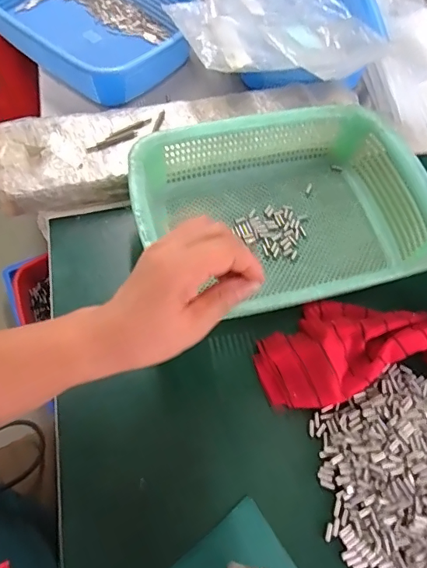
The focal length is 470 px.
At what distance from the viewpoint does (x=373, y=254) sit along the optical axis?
52.5 centimetres

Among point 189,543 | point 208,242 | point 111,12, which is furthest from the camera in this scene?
point 111,12

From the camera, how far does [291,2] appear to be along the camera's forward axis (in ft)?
2.138

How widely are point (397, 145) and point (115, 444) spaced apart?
16.53 inches

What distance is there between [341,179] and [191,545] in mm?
420

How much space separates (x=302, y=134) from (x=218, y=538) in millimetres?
419

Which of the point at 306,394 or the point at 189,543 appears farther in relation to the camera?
the point at 306,394

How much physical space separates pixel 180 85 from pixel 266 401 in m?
0.441

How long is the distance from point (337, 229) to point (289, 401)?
0.211 m

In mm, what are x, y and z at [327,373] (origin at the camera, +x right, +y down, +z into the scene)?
(106, 82, 439)

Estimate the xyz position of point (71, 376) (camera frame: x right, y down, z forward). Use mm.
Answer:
(-100, 65, 335)

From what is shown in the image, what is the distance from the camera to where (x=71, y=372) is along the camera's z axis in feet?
1.098

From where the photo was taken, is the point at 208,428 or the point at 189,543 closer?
the point at 189,543

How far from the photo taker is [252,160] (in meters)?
0.548

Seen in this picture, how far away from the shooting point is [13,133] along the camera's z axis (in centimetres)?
52.2

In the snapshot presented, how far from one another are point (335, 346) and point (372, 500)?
5.24 inches

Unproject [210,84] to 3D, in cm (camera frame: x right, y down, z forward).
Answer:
(-0.4, -28.0, 65.4)

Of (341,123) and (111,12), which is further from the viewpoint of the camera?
(111,12)

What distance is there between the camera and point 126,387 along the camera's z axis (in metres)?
0.441

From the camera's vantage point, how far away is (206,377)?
0.453 meters

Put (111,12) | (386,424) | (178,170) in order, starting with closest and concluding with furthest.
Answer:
1. (386,424)
2. (178,170)
3. (111,12)

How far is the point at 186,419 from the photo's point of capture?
1.440 ft

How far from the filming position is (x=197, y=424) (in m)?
0.438
